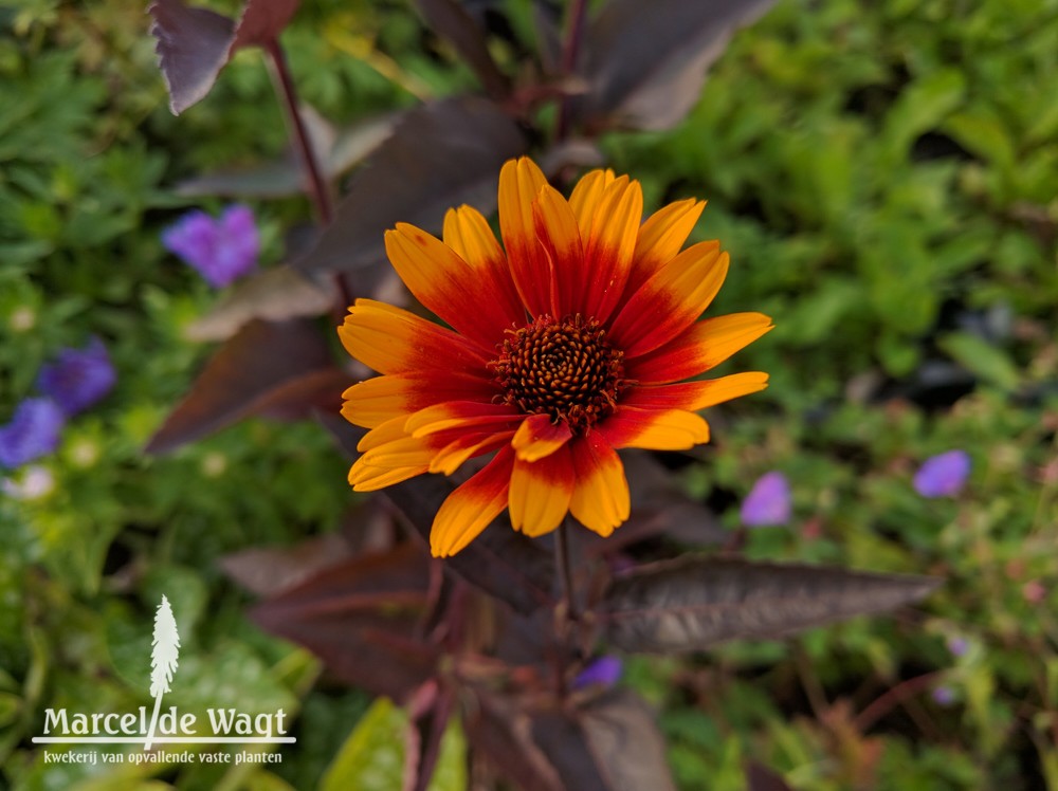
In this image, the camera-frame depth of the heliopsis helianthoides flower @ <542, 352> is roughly 17.4 centimetres.
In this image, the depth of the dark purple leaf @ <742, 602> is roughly 19.7 centimetres.
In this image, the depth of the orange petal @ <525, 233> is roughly 16.9 centimetres.
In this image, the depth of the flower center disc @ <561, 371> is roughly 17.3 centimetres.
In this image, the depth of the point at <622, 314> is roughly 17.4 centimetres.
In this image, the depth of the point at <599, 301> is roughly 17.5 centimetres.
